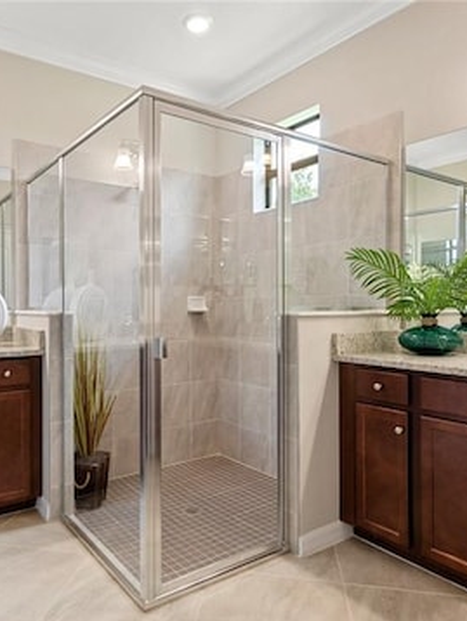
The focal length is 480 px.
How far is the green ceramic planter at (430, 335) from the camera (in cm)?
220.7
